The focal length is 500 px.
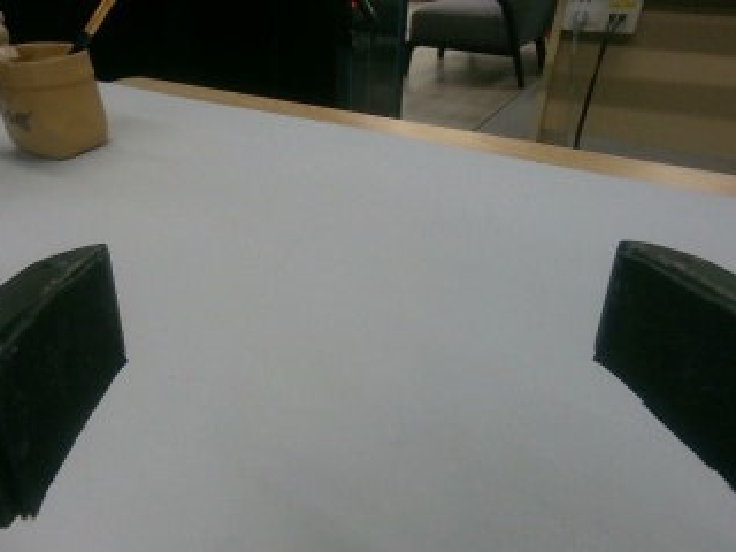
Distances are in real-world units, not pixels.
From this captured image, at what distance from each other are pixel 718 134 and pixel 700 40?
241mm

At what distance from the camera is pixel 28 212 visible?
1.038 ft

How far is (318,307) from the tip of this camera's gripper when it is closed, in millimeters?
133

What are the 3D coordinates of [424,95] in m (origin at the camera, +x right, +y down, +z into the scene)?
(0.340, -1.116, 3.129)

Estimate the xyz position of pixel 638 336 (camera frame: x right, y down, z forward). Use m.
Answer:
(0.041, 0.009, 0.079)

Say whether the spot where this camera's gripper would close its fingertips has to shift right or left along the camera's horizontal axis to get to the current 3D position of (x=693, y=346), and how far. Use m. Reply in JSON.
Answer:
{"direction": "right", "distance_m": 0.044}

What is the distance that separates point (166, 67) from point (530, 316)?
142.8cm

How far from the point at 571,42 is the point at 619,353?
5.022 ft

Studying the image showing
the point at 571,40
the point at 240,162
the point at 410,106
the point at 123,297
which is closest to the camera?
the point at 123,297

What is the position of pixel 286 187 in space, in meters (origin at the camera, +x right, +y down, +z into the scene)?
(-0.059, -0.064, 0.356)

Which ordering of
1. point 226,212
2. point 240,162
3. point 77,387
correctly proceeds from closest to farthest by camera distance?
point 77,387 → point 226,212 → point 240,162

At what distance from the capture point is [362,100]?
71.95 inches

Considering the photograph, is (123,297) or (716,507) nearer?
(716,507)

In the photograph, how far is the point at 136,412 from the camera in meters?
0.186

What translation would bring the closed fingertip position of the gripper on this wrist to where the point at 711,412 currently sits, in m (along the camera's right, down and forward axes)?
(0.045, 0.009, -0.045)

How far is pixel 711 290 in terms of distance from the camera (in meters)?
0.068

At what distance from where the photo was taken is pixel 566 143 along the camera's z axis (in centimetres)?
151.6

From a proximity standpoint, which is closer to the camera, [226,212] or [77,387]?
[77,387]

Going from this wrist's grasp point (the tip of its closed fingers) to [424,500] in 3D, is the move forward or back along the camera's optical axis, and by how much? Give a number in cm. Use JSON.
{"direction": "forward", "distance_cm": 4.9}

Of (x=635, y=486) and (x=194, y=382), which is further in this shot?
(x=194, y=382)

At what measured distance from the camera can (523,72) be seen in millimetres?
3434

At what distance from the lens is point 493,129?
2593 mm

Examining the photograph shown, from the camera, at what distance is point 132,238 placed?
0.293 meters

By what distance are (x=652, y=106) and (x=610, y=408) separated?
4.723 feet

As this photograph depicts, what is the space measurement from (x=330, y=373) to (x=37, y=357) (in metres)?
0.149

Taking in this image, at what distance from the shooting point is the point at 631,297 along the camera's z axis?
80 mm

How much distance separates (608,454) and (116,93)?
603 millimetres
